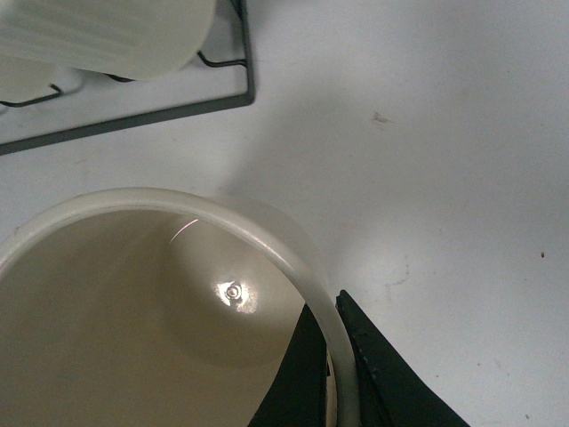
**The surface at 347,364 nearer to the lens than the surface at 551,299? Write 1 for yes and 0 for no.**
1

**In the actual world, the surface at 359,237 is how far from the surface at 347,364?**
145 millimetres

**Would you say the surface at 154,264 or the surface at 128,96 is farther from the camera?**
the surface at 128,96

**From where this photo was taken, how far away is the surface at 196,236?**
166 millimetres

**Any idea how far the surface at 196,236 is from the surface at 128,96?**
144 millimetres

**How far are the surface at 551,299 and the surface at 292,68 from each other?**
206 millimetres

